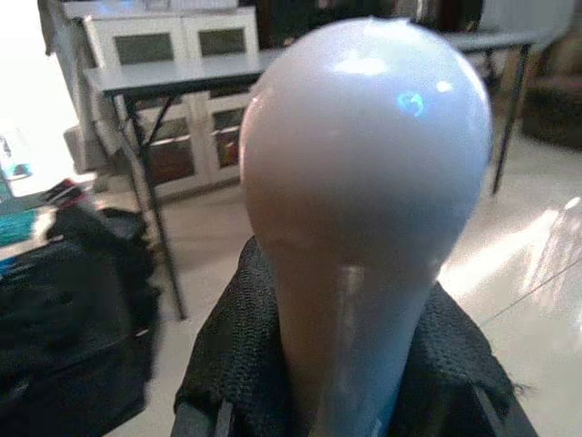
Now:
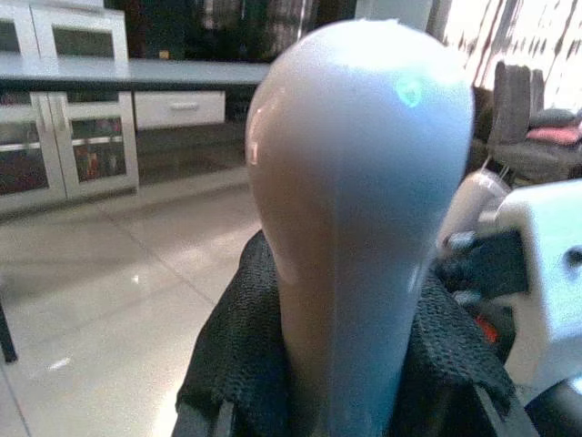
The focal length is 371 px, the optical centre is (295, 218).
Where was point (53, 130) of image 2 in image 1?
[199, 124]
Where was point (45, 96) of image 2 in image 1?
[193, 94]
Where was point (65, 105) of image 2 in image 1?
[208, 100]
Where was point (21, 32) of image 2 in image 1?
[174, 40]
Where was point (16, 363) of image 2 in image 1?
[186, 322]
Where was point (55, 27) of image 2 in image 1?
[199, 31]
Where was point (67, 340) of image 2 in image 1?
hidden
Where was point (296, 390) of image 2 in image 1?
on the gripper
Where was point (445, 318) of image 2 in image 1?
on the gripper
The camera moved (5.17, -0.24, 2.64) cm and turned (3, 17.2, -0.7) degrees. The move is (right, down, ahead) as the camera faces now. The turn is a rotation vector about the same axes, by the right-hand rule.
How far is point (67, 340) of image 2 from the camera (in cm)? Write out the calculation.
Match in image 1: hidden, so can't triangulate
Depth by eye ≈ 92.9 cm
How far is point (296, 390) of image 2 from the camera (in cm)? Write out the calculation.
Match in image 1: it moves with the camera, so can't triangulate
Depth by eye ≈ 6.2 cm
